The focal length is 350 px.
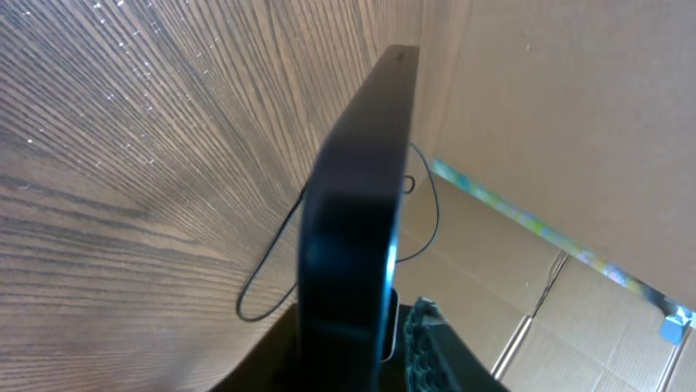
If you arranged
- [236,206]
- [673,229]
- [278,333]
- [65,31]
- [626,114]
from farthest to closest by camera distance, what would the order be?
[673,229] → [626,114] → [236,206] → [65,31] → [278,333]

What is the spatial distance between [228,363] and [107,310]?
1.111ft

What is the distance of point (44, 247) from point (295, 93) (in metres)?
0.215

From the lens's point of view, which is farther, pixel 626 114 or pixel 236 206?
pixel 626 114

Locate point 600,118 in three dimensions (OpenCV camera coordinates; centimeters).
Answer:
(43.2, -13.4, 60.0)

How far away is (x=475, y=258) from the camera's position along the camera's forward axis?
0.983 meters

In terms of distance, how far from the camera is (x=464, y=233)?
1.015 metres

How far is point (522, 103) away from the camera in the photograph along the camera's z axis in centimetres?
67.9

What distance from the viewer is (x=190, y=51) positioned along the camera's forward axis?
0.215 metres

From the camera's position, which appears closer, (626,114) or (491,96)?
(626,114)

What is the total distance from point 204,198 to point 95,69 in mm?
140

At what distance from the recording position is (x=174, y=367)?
42.1 cm

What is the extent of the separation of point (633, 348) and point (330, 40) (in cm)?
102.6

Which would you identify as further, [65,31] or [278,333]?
[65,31]

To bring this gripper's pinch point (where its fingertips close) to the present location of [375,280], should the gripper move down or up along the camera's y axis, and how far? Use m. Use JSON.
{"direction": "up", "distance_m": 0.022}

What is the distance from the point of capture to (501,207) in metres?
1.020

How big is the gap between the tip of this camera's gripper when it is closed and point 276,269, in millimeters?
437

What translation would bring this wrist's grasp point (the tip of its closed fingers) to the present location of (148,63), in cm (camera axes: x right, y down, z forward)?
(-11.2, -10.8, 10.2)

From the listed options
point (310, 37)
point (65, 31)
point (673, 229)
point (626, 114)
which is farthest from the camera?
point (673, 229)

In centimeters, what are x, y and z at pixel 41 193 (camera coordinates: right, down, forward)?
(-16.5, -0.2, 18.8)

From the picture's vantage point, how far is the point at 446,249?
100.2 cm

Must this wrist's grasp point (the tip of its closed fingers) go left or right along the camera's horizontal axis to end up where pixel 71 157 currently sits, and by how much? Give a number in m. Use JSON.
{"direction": "left", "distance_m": 0.151}

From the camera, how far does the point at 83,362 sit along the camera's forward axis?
0.286 meters

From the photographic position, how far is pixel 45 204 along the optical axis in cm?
19.3

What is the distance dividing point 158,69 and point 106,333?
22.6 centimetres

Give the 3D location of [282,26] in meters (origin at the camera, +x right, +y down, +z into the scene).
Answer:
(-0.050, -0.127, 0.264)

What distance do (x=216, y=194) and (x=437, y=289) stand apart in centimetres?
78.7
